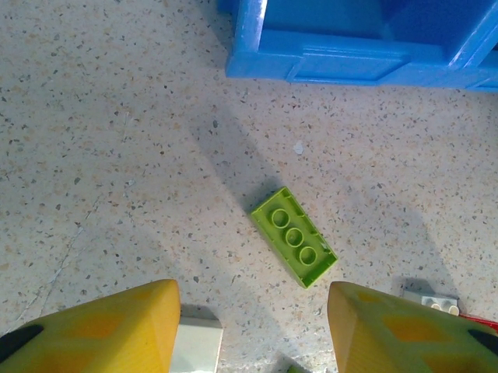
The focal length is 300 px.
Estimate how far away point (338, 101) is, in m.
0.24
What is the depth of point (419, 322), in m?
0.07
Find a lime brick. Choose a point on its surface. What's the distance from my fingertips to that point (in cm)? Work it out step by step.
Where the fingertips would meet: pixel (253, 297), depth ~ 9.3 cm
Lime brick: pixel (294, 236), depth ~ 20.7 cm
Forward = object depth - fingertip depth = 20.7 - 9.3 = 11.4 cm
Right of the fingertips ~ 3.0 cm
Down from the fingertips ~ 0.0 cm
Distance = sqrt(forward**2 + right**2 + down**2) = sqrt(11.4**2 + 3.0**2 + 0.0**2) = 11.8 cm
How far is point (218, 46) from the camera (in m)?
0.22
